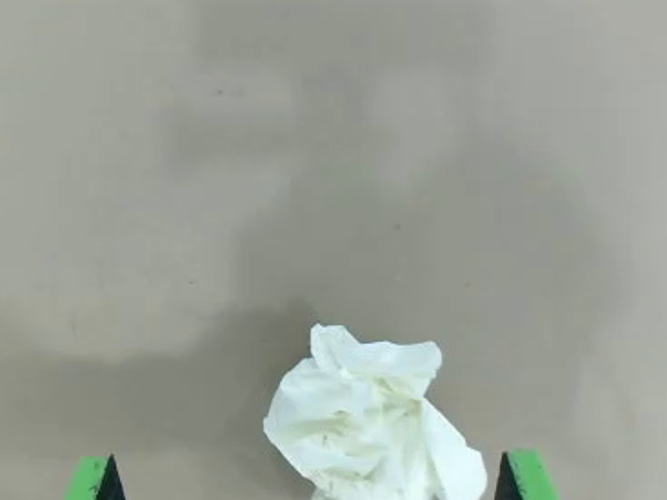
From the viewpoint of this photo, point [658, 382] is 0.19m away.
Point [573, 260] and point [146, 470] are 0.14m apart.
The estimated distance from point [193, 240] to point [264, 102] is 0.04m.
